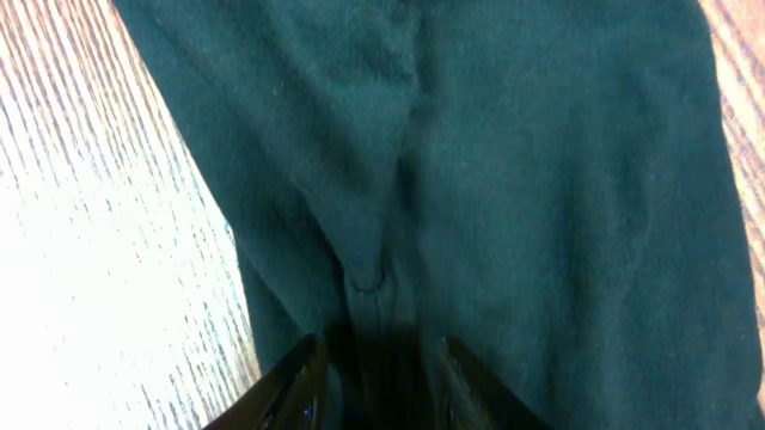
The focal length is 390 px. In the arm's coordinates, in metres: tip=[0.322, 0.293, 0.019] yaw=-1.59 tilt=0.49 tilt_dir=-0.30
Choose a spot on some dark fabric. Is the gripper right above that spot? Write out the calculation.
Dark fabric: at (458, 151)
Spot straight below the gripper: (370, 337)
Gap right in the picture ≈ 0.027 m
Gap up in the picture ≈ 0.055 m
Picture right, in the arm's axes = (cos(yaw), sin(yaw)) = (cos(-1.59), sin(-1.59)) = (-0.019, -1.000)
Picture up, in the arm's axes = (-sin(yaw), cos(yaw)) = (1.000, -0.019)
Move = gap right * picture right + gap up * picture up = 0.027 * (-0.019, -1.000) + 0.055 * (1.000, -0.019) = (0.054, -0.028) m
New position = tip + move = (0.322, 0.293) + (0.054, -0.028) = (0.376, 0.265) m
Distance to move = sqrt(0.054^2 + (-0.028)^2) = 0.061 m
Lined up (within 0.02 m)? 0.061 >= 0.02, so no
